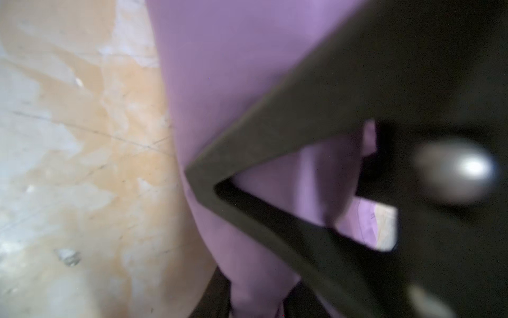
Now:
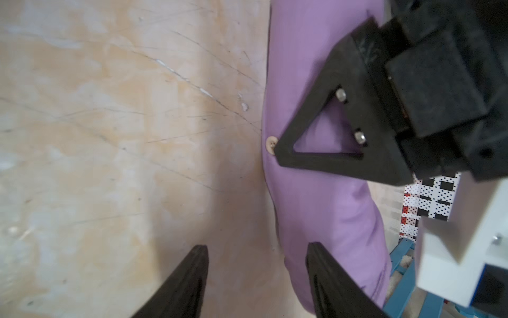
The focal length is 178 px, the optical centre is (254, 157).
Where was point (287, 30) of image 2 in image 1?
moved
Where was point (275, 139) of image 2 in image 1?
moved
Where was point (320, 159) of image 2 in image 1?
moved
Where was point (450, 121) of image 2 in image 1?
moved
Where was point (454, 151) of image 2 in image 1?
moved
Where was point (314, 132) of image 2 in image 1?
moved
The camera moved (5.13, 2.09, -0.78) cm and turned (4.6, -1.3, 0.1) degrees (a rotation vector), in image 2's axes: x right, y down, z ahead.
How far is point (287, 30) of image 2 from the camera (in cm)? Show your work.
Same point in image 1: it moved, so can't triangulate
Depth: about 12.2 cm
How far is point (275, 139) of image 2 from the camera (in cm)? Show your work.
Same point in image 1: it moved, so can't triangulate
Depth: about 13.5 cm
